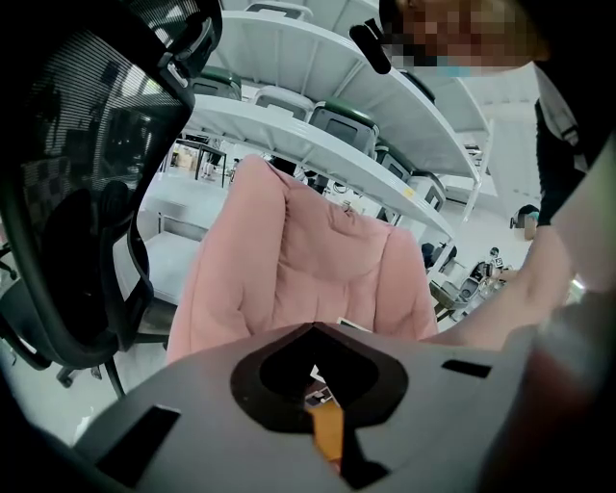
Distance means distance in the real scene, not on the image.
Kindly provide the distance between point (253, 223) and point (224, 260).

About 8.3 centimetres.

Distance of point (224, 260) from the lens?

About 18.2 centimetres.

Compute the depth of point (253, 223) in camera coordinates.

About 23.7 centimetres.

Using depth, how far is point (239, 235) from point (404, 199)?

About 64.6 centimetres.

